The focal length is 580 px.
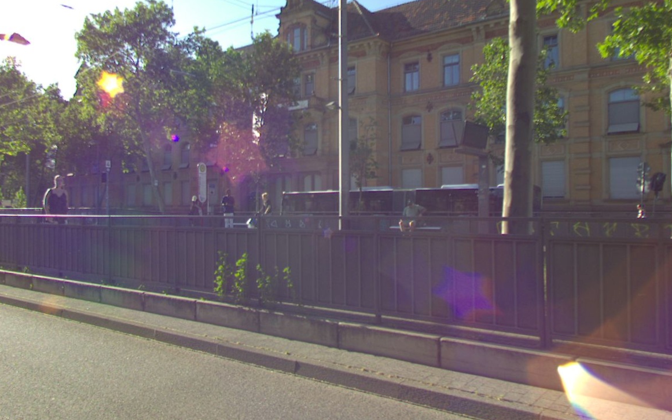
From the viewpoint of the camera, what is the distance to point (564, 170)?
38.7 m

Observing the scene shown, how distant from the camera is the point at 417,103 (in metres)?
44.6

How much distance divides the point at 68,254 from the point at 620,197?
35803 millimetres

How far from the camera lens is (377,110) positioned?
44.6 meters

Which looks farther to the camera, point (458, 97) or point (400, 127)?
point (400, 127)

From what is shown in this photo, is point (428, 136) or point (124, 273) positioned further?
point (428, 136)

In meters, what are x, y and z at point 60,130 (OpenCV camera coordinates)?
(-24.02, -6.74, 47.99)

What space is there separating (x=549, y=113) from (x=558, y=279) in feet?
85.4

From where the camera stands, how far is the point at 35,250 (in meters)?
8.79

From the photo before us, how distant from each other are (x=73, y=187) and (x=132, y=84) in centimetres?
3723

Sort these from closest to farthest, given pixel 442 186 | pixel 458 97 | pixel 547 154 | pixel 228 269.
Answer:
pixel 228 269 → pixel 442 186 → pixel 547 154 → pixel 458 97

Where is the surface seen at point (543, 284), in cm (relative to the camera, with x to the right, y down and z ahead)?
(150, 53, 444)

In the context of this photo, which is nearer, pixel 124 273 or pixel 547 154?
pixel 124 273

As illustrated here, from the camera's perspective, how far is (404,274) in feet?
16.5

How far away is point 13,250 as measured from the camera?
30.8ft

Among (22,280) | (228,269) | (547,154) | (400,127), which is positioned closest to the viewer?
(228,269)

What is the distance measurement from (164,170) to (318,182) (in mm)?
22361

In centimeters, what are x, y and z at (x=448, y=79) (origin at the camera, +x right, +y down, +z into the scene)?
(851, -976, 4539)

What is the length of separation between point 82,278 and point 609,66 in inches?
1437

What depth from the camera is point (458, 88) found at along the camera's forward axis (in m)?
42.6

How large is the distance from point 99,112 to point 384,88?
21.7 m

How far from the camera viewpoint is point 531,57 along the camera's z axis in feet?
17.1

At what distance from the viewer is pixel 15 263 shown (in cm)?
926
